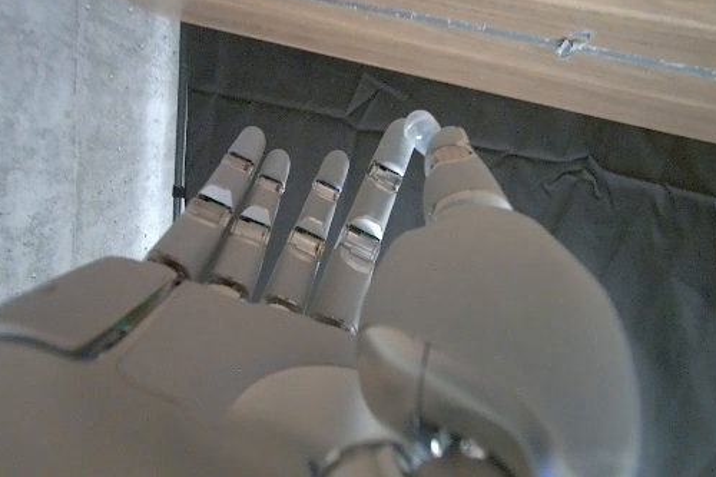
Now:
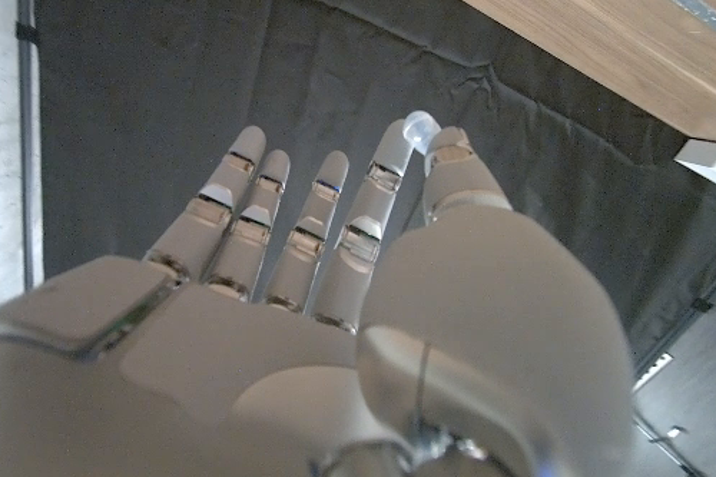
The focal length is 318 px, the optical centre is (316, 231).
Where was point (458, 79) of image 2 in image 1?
[552, 175]
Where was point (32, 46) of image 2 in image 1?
[182, 198]
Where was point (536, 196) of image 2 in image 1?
[691, 291]
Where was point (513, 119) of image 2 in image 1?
[633, 206]
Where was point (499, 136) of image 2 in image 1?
[617, 226]
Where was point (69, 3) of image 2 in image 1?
[206, 166]
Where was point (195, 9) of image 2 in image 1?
[293, 155]
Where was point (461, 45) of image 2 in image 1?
[549, 142]
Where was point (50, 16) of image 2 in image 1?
[194, 177]
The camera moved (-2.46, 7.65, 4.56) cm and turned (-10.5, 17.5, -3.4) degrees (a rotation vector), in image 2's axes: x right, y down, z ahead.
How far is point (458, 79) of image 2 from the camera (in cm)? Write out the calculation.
Match in image 1: (552, 175)
Lens distortion: small, but non-square pixels can throw off triangulation
Depth ≈ 58.5 cm
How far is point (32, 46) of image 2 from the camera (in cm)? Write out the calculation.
Match in image 1: (182, 198)
Lens distortion: small, but non-square pixels can throw off triangulation
Depth ≈ 56.2 cm
